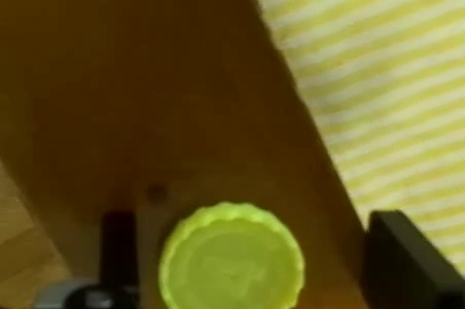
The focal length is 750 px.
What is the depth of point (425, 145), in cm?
26.9
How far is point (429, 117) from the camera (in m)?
0.265
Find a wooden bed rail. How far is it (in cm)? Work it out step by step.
Position in the image: (96, 23)
Opposite edges: (1, 163), (255, 2)
Span in pixels = √((255 - 1)² + (163 - 2)²) = 301 px
Real span ≈ 6.3 cm
Depth = focal length × real span / span in pixels = 750 × 6.3 / 301 = 15.7 cm
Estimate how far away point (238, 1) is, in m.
0.151
